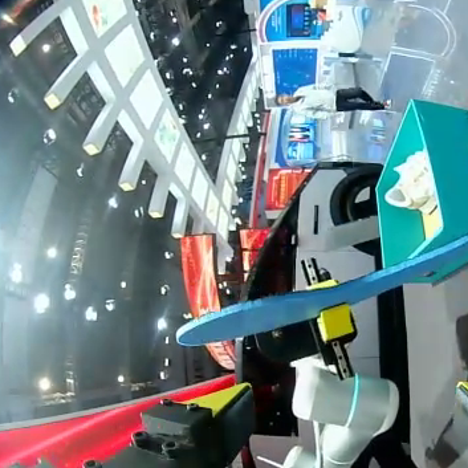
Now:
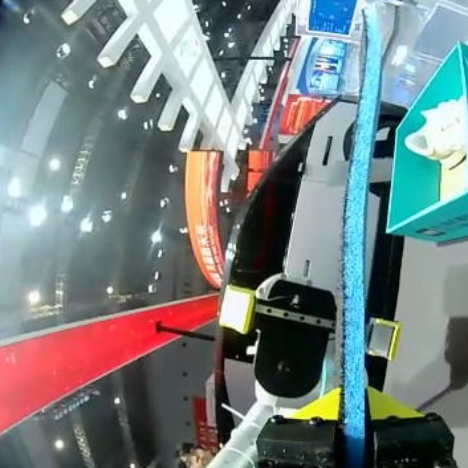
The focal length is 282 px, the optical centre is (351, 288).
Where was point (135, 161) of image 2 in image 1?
[131, 249]
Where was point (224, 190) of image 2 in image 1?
[222, 272]
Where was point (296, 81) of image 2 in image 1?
[273, 155]
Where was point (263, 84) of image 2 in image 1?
[242, 162]
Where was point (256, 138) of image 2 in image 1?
[245, 217]
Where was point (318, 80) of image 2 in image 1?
[295, 150]
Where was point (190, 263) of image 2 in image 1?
[198, 347]
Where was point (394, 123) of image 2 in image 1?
[373, 182]
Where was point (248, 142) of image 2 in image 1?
[238, 222]
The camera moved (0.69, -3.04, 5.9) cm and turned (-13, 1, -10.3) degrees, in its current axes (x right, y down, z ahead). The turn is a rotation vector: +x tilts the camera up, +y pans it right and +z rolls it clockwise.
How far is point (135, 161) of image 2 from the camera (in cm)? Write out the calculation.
In image 1: (131, 249)
Lens distortion: too large to triangulate
Depth ~ 426.6 cm
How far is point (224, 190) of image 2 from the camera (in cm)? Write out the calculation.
In image 1: (222, 272)
Lens distortion: too large to triangulate
Depth ~ 622.1 cm
